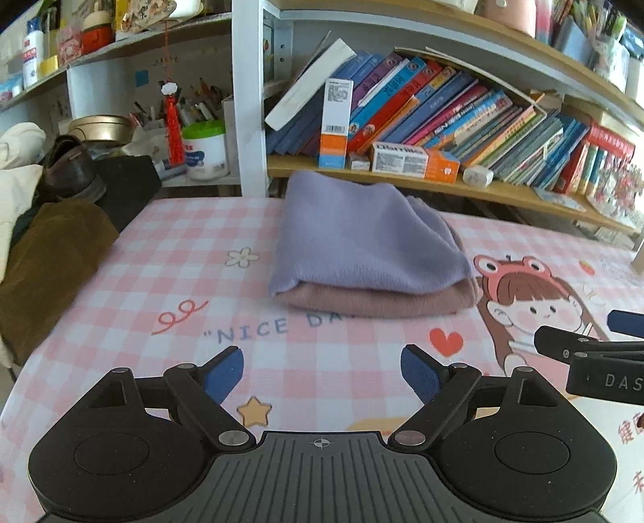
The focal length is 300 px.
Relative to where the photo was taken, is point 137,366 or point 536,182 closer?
point 137,366

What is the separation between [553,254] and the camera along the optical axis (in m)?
0.387

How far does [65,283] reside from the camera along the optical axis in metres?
0.249

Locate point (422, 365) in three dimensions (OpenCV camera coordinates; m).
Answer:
(0.041, 0.036, 0.115)

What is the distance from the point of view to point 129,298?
277 millimetres

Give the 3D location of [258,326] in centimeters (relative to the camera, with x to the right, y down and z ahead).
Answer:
(-5.8, 4.4, 26.3)

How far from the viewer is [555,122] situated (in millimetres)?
400

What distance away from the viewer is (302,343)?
0.252 meters

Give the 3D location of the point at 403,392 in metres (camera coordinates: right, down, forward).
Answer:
(0.063, 0.090, 0.218)

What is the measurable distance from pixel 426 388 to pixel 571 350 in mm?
95

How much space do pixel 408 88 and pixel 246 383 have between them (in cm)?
48.3

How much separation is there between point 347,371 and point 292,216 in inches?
6.32

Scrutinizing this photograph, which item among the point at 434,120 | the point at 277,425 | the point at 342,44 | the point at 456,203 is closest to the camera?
the point at 277,425

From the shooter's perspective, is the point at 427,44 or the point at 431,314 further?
the point at 427,44

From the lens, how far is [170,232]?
37.6cm

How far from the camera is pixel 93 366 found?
208 mm

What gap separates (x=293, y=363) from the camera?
0.774ft

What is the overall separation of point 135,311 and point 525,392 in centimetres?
32.0

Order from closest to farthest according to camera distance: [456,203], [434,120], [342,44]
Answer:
[342,44] → [434,120] → [456,203]

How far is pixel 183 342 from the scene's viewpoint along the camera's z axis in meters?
0.243

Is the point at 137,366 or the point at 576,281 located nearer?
the point at 137,366

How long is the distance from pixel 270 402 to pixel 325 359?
0.058 metres

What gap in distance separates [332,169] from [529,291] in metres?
0.340
